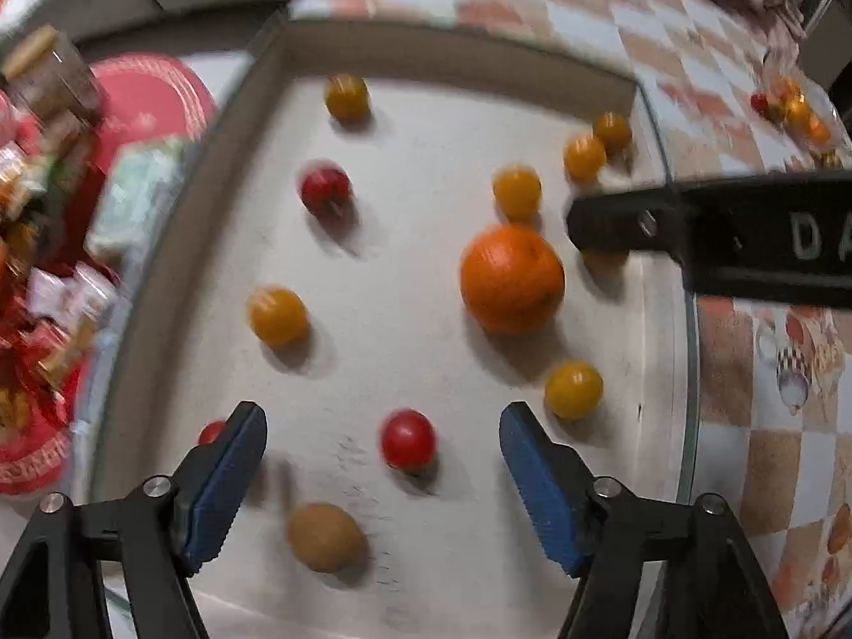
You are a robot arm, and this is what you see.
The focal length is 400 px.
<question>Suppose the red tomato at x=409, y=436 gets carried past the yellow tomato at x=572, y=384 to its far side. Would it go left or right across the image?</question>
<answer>Right</answer>
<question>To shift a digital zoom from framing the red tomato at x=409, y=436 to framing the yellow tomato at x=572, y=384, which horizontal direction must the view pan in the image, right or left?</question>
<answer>Right</answer>
